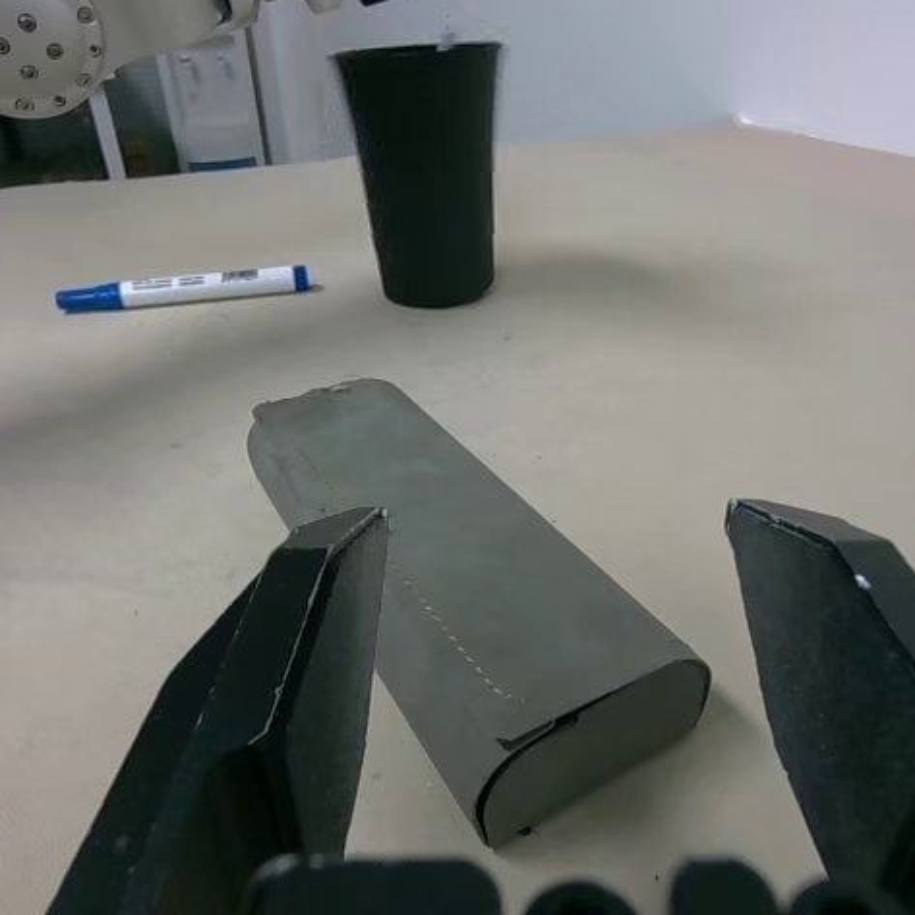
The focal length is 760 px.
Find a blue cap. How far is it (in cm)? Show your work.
Pixel: (89, 298)
Edges: (56, 301), (120, 296)
Span in pixels = √((120 - 56)² + (301 - 296)²) = 64 px
True span ≈ 3.5 cm
Distance from the camera = focal length × true span / span in pixels = 760 × 3.5 / 64 = 41.6 cm
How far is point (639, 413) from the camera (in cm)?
29.0
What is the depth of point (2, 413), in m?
0.306
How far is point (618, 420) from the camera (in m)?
0.286
